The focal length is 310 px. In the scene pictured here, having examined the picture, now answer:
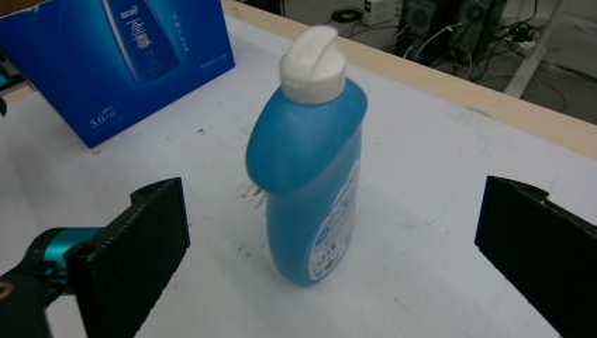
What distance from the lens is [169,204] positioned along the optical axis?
8.8 centimetres

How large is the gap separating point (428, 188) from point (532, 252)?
0.837 feet

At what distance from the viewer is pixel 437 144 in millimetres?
357

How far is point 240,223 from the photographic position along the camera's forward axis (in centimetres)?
30.9

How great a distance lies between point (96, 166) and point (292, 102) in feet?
1.10

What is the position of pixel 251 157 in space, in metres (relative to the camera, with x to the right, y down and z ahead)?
(-0.025, -0.006, 0.162)

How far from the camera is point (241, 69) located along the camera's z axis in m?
0.49

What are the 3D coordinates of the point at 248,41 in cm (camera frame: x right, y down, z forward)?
(-9.0, -23.0, 55.3)

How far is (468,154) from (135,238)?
35.8 cm

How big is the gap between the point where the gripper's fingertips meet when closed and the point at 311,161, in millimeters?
42

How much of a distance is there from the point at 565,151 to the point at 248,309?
1.215ft

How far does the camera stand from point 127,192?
0.35 meters

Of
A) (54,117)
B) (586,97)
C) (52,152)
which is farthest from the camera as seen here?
(586,97)

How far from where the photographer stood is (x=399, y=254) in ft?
0.90

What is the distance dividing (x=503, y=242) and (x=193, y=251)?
26.7cm

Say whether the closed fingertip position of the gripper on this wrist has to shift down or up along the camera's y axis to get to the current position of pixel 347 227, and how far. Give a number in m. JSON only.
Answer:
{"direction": "down", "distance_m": 0.042}

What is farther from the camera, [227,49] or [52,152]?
[227,49]

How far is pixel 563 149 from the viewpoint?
1.103ft

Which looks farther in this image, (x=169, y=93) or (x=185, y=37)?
(x=169, y=93)

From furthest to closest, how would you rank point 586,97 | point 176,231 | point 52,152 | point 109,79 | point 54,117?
point 586,97 → point 54,117 → point 52,152 → point 109,79 → point 176,231

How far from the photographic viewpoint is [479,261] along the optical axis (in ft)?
0.87

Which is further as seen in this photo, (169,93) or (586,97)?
(586,97)

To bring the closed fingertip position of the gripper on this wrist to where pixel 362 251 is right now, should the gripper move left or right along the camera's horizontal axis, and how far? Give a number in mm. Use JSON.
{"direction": "right", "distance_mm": 50}

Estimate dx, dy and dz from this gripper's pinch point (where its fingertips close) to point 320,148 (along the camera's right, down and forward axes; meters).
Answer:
(0.002, -0.016, 0.041)

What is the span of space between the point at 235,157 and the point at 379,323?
0.766 ft

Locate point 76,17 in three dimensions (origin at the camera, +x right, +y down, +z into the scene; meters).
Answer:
(-0.232, -0.158, 0.318)

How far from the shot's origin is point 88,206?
0.34 metres
